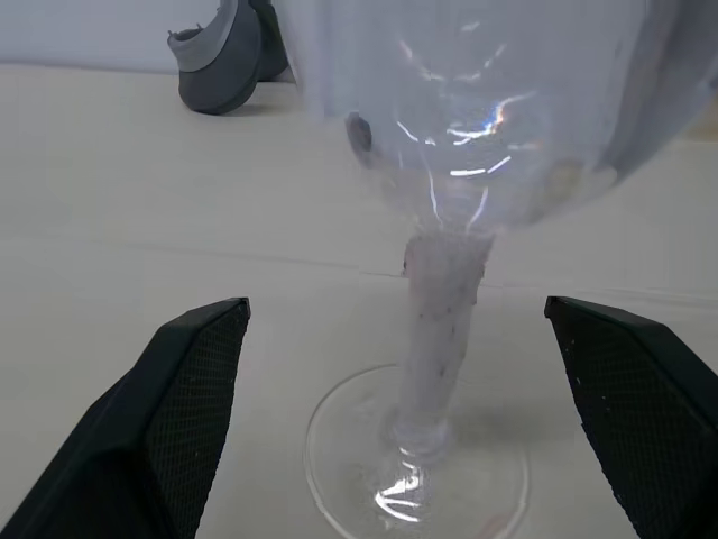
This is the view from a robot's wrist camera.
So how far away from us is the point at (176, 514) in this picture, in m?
0.063 m from the camera.
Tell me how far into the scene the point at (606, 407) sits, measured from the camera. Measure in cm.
The camera is 7.9 cm from the point at (606, 407).
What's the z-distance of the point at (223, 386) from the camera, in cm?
The depth is 8.5 cm.
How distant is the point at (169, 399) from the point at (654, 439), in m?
It's about 0.072 m.
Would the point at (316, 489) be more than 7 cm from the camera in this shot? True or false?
true
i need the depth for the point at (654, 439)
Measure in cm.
Depth: 6.6 cm.
